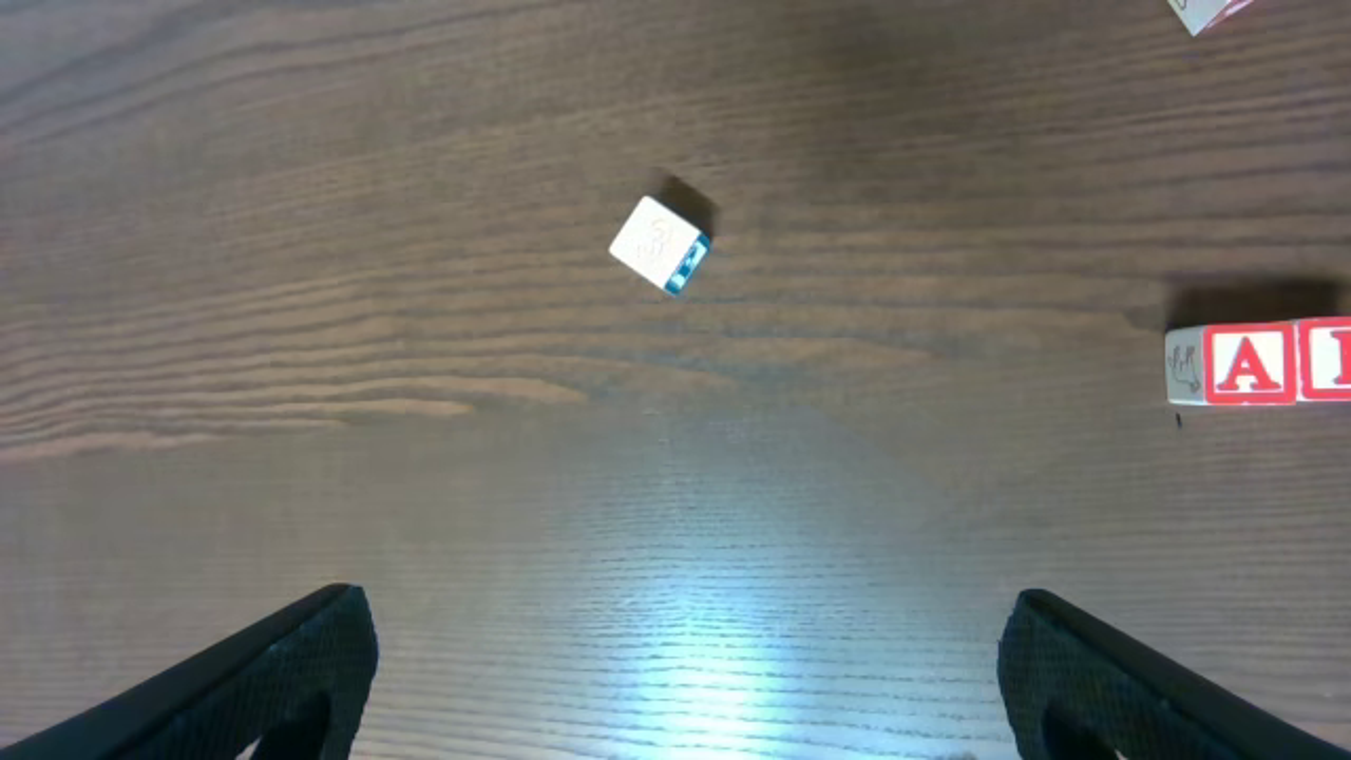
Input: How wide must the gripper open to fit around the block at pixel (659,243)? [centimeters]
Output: 3.7
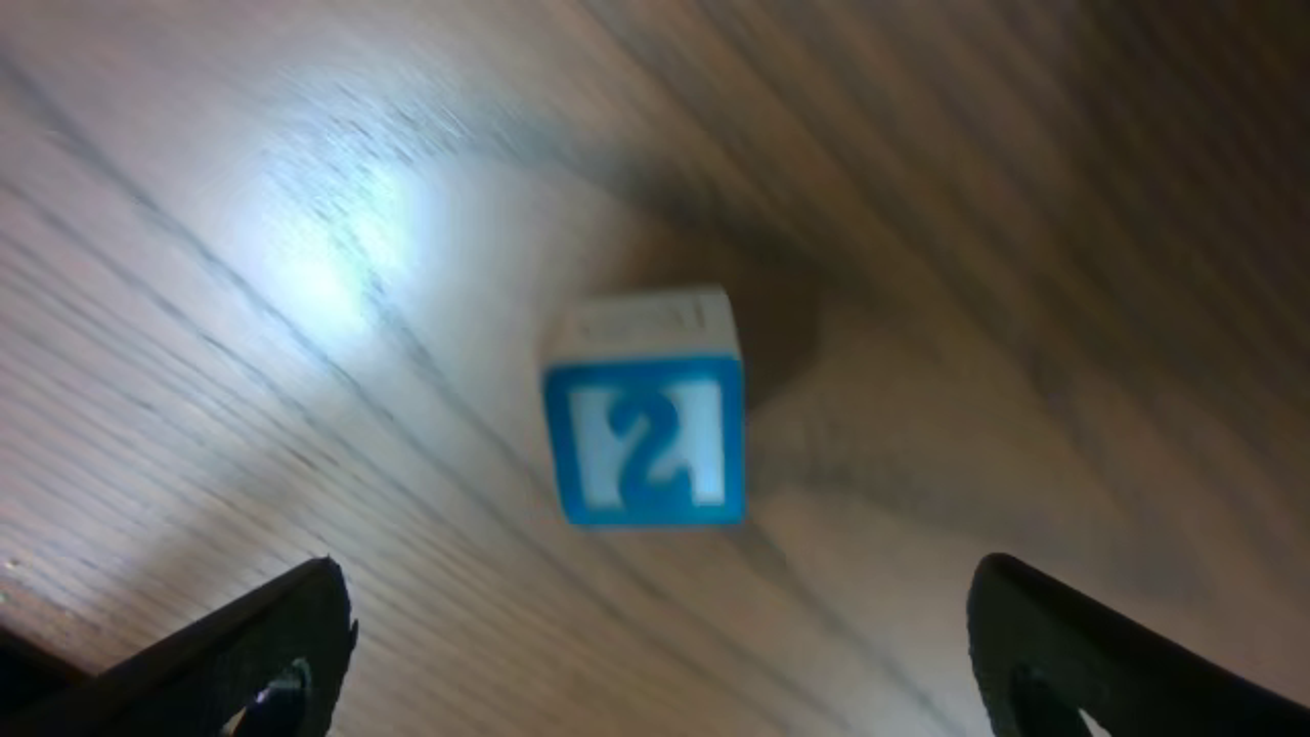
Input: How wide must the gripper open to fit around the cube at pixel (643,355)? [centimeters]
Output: 2.9
